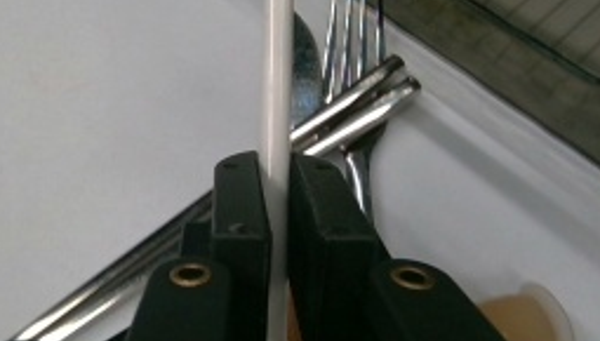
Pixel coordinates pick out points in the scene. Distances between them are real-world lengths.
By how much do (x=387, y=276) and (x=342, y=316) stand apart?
0.010 m

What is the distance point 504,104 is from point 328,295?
14.4 centimetres

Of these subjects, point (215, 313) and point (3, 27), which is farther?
point (3, 27)

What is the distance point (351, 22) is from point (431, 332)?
0.551 ft

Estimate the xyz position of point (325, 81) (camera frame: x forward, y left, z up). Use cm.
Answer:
(19.9, -0.9, 3.4)

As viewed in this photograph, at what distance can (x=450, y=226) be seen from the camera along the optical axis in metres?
0.177

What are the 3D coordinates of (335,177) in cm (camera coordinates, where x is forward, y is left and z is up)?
(9.3, -0.6, -0.1)

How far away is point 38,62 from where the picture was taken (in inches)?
8.16

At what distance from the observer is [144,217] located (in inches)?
6.90

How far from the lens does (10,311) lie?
0.160 meters

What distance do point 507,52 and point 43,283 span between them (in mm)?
173

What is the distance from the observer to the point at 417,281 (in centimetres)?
7.3

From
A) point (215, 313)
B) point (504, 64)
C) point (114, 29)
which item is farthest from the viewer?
point (114, 29)

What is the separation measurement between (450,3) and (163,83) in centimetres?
10.9

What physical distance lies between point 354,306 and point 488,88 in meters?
0.144

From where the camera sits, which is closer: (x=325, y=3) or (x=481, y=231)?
(x=481, y=231)

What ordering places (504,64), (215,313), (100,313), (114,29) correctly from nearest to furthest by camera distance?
(215,313) → (100,313) → (504,64) → (114,29)

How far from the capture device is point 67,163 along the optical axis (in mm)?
185

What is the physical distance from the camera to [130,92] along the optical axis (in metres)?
0.199

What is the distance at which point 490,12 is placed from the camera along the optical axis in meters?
0.172

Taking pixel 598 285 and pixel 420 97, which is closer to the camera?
pixel 598 285

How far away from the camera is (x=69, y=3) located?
222mm

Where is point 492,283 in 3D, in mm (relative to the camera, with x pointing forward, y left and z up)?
(169, -58, -35)
